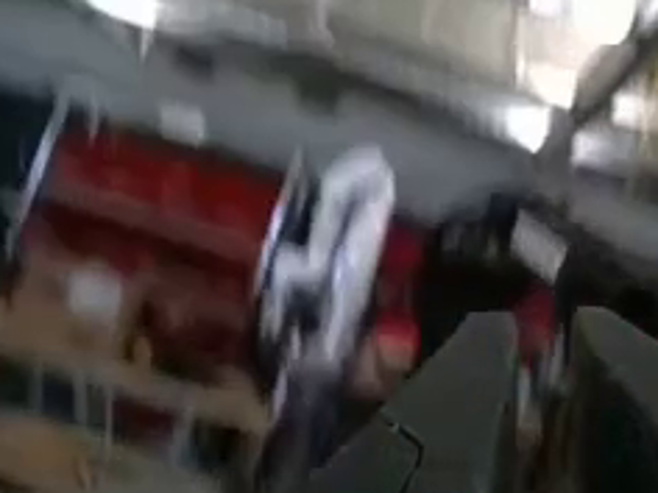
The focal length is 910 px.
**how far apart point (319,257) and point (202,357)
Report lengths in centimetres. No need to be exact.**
Roughly 57 cm

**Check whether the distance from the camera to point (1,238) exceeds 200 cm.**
Yes

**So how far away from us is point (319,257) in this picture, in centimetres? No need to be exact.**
Roughly 291 cm

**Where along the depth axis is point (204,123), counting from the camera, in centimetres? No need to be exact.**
Roughly 511 cm

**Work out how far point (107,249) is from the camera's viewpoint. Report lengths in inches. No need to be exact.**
Roughly 190 in

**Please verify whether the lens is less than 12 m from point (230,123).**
Yes

